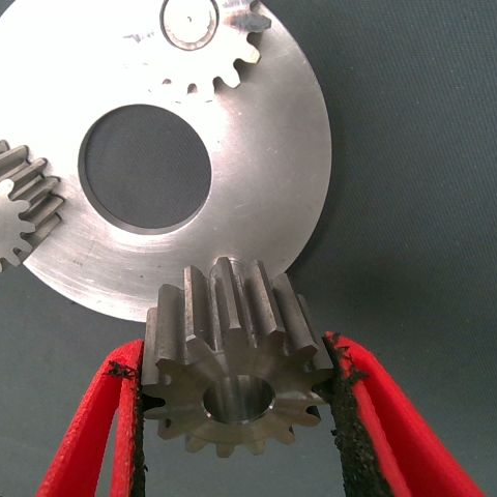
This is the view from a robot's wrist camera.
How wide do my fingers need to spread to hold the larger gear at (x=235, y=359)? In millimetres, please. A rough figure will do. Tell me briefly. 40mm, roughly.
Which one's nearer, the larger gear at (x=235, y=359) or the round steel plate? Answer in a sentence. It's the larger gear.
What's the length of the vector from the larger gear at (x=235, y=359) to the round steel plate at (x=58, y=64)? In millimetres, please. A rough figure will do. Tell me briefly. approx 113mm
